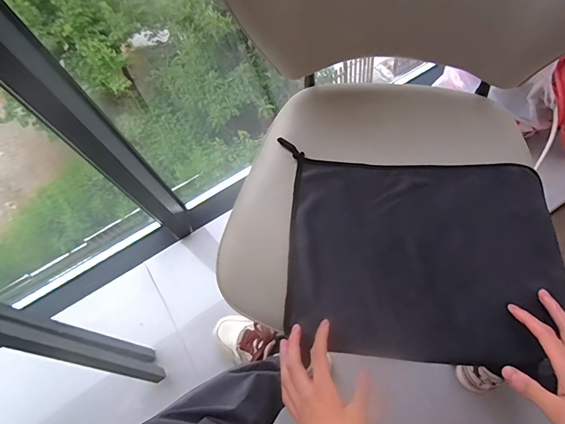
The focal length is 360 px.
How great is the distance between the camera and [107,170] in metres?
0.739

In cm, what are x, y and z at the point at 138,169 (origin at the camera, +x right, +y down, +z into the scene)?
(-30.6, -9.1, 81.6)

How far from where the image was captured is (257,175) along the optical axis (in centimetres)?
59.5

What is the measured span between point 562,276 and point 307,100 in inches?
18.43

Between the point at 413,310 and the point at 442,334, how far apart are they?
0.045m

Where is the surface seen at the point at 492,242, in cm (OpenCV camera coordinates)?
(28.5, 4.2, 46.6)

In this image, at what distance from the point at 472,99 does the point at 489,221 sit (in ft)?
0.845

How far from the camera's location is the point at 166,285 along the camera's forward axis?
995mm

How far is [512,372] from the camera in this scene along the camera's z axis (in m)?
0.385

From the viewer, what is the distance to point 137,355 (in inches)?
33.25

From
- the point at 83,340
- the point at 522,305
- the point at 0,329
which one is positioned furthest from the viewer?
the point at 83,340

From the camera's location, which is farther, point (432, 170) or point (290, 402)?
point (432, 170)

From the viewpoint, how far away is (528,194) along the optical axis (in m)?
0.480

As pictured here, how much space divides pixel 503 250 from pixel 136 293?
34.42 inches

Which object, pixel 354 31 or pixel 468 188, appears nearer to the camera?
pixel 468 188

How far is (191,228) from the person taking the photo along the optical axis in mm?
1056

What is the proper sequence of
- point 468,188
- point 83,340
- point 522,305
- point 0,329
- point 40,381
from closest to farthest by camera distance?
point 522,305 → point 468,188 → point 0,329 → point 83,340 → point 40,381

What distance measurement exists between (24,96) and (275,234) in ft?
1.343

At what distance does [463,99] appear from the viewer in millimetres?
619

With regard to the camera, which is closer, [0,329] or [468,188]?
[468,188]

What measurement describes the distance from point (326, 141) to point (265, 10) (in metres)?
0.232

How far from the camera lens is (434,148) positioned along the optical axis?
2.180 ft

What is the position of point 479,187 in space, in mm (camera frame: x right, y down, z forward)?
(281, -35, 491)
